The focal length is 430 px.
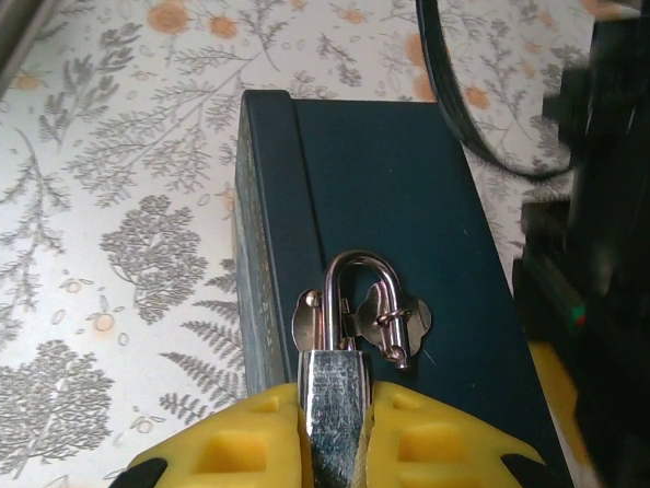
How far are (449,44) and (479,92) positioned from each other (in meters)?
0.053

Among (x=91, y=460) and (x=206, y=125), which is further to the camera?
(x=206, y=125)

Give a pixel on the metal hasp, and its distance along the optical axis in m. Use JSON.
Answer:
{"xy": [398, 313], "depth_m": 0.109}

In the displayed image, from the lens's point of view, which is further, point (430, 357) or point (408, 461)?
point (430, 357)

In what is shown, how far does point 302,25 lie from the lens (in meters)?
0.332

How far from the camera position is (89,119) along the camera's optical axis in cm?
26.5

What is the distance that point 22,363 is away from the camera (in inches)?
8.21

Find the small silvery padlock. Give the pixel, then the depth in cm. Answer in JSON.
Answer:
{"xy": [336, 404], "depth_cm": 7.8}

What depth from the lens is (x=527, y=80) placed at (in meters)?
0.359

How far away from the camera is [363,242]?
12.4 cm

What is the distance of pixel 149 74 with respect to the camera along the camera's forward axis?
0.941 feet

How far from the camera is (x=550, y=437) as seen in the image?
0.112 metres

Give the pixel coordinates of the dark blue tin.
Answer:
[411, 190]

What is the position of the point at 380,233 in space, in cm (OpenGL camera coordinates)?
(1.6, 0.3, -12.6)

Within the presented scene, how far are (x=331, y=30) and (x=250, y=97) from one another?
0.233m

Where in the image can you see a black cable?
(461, 103)

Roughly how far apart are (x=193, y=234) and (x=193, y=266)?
0.064 feet

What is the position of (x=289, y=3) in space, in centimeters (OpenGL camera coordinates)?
(-2.8, 19.1, -33.8)

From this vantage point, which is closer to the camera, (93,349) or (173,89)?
(93,349)

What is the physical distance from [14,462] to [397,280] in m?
0.201

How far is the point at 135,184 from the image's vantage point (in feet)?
0.837
